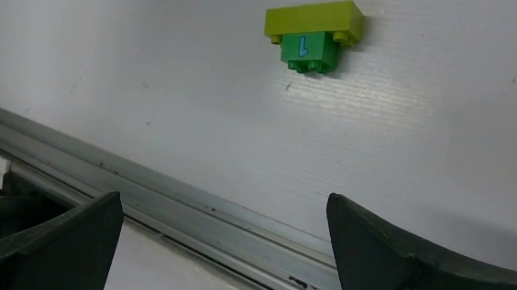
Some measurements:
Hey, quick question: would the dark green lego near column 309, row 51 be narrow enough for the gripper if the fingers open to 10 millimetres?
no

So if the dark green lego near column 309, row 51 were to go to where the yellow-green brick near column 340, row 17 is, what's that move in the camera's left/right, up/down and forward/back?
18 millimetres right, then 19 millimetres up, then 12 millimetres back

